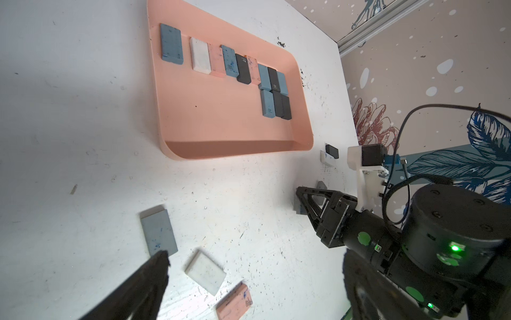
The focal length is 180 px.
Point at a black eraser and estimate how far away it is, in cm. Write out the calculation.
Location: (243, 77)
Endpoints: (242, 56), (244, 83)
Apparent size = √((244 − 242)² + (83 − 56)²) = 27 px
Real size ≈ 4.6 cm
Distance = focal length × real size / apparent size = 180 × 4.6 / 27 = 30.7 cm
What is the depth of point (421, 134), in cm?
51.8
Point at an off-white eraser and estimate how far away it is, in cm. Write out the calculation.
Location: (206, 274)
Endpoints: (191, 261), (221, 284)
Apparent size = √((221 − 191)² + (284 − 261)²) = 38 px
Real size ≈ 4.6 cm
Distance = focal length × real size / apparent size = 180 × 4.6 / 38 = 21.8 cm
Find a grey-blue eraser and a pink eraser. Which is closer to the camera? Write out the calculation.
Grey-blue eraser: at (171, 34), depth ≈ 23.4 cm
Pink eraser: at (215, 50), depth ≈ 27.6 cm
Depths: 23.4 < 27.6
Answer: grey-blue eraser
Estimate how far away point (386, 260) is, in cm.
20.6
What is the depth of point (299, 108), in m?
0.363
